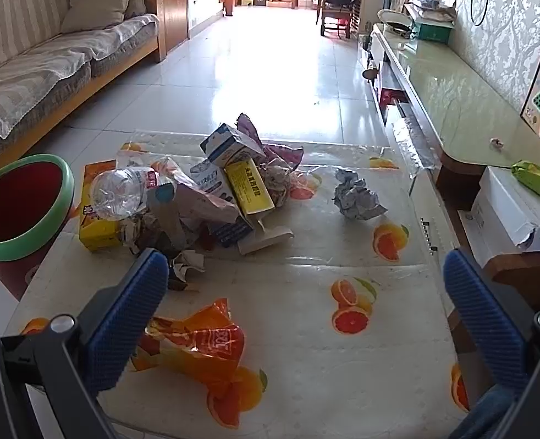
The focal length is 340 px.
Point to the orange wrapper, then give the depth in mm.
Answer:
(199, 349), 296 mm

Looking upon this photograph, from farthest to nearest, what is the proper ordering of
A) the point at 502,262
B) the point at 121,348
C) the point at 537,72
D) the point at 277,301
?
the point at 537,72 > the point at 502,262 > the point at 277,301 > the point at 121,348

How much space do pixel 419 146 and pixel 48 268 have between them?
998 millimetres

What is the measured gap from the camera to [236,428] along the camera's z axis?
0.28 metres

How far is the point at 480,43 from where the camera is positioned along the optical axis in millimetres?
1143

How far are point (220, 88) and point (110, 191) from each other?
5.608 ft

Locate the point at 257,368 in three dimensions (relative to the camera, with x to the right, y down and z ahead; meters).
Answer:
(-0.016, 0.156, 0.329)

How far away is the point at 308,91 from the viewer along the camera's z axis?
190.8cm

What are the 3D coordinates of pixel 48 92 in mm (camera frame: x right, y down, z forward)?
(-973, -479, 1151)

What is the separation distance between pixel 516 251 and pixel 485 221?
14.4 cm

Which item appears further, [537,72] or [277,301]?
[537,72]

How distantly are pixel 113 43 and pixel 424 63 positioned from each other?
5.364 ft

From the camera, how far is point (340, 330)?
36.0cm

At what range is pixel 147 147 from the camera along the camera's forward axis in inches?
24.37

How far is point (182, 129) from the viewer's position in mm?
1539

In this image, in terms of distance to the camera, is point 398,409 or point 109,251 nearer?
point 398,409

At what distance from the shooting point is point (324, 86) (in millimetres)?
1964

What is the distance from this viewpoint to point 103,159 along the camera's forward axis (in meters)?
1.34
